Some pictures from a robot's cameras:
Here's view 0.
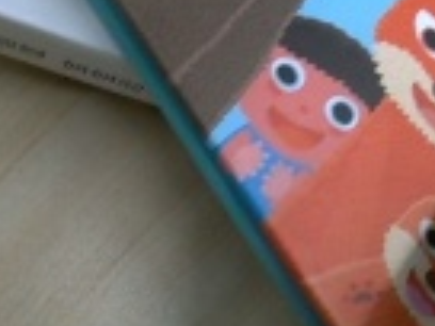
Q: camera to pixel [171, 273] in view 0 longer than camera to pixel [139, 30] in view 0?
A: Yes
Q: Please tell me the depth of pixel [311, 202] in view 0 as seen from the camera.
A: 0.104 m
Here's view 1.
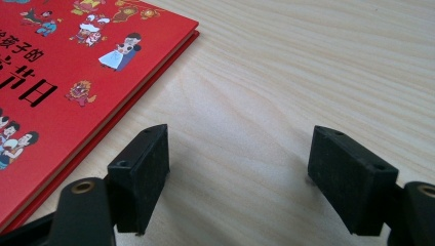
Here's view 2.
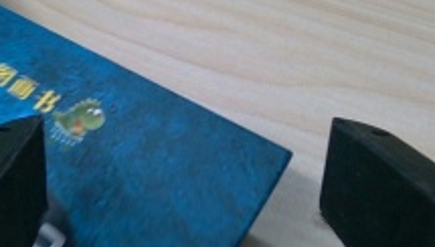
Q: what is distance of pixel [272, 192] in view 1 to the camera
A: 0.099 m
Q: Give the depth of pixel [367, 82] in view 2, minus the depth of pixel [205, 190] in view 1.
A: 0.072 m
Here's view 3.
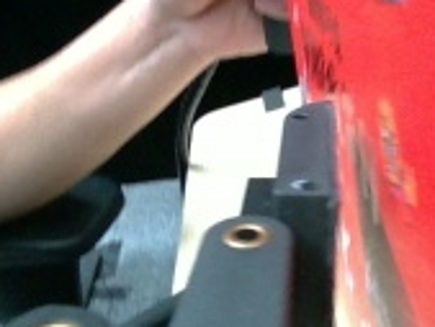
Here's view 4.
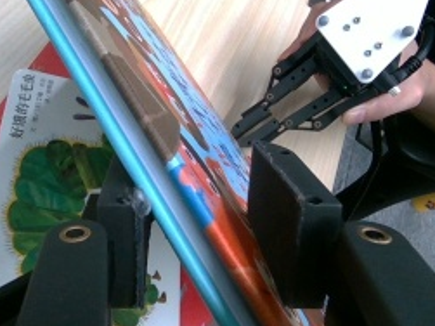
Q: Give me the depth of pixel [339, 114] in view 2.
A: 0.164 m
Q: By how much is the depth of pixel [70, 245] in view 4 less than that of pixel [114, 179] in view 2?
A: 0.031 m
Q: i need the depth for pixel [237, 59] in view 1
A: 0.142 m
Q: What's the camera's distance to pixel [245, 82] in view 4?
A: 0.379 m
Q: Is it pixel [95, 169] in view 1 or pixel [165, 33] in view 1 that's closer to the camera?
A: Pixel [95, 169] in view 1
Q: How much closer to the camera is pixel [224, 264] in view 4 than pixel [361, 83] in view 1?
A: 0.055 m
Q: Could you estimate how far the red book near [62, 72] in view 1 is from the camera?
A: 0.121 m
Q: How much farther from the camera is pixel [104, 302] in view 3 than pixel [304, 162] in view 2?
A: 1.298 m
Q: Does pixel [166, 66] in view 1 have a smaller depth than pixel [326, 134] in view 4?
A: Yes
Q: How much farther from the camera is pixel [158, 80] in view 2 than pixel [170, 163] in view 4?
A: 0.094 m
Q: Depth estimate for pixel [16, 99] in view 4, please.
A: 0.244 m
